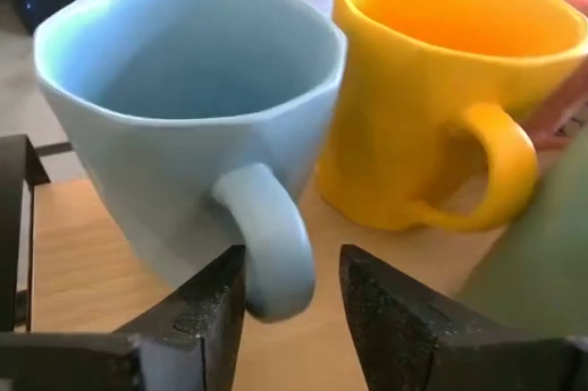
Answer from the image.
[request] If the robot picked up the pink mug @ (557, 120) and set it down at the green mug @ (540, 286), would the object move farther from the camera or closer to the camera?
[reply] closer
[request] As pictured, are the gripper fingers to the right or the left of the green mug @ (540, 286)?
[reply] left
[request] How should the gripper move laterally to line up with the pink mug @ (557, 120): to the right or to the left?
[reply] right
